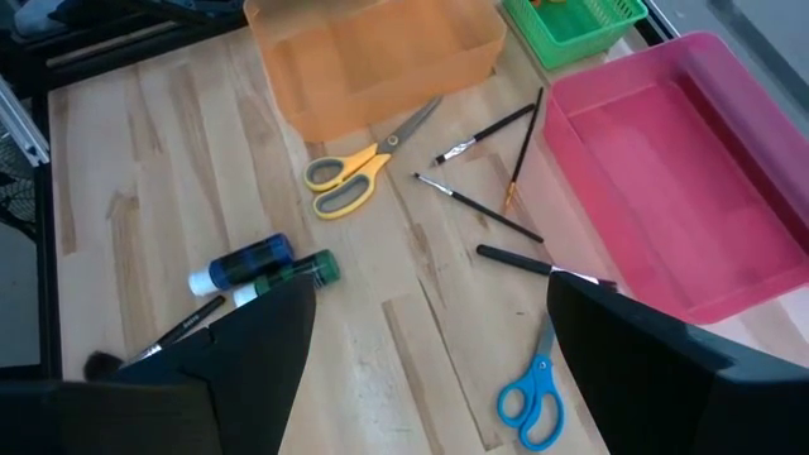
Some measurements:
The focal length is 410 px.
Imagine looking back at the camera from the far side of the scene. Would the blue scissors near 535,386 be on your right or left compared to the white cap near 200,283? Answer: left
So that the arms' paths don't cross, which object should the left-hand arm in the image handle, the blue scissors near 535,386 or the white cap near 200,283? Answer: the white cap
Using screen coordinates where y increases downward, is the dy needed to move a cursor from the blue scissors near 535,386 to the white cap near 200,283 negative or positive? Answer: negative
